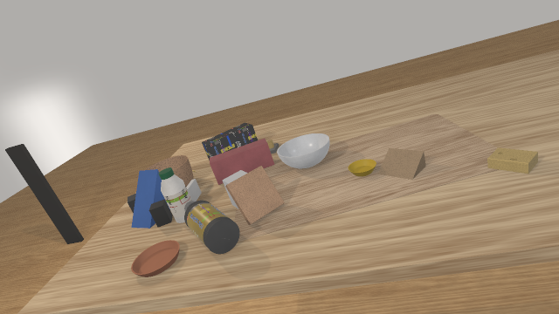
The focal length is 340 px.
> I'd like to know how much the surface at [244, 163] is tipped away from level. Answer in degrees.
90
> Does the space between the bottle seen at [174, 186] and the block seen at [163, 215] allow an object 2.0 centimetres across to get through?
Nope.
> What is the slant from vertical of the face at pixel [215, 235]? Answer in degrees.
0
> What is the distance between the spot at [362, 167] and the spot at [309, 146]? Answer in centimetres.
18.4
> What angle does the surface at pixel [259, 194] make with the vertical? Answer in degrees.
31
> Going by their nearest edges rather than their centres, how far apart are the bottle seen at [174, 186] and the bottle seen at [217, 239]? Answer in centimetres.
1.7
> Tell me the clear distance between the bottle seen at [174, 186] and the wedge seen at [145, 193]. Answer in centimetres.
4.8
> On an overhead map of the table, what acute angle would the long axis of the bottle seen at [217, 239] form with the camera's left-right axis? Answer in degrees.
56
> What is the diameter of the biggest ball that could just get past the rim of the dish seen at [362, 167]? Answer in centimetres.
5.6
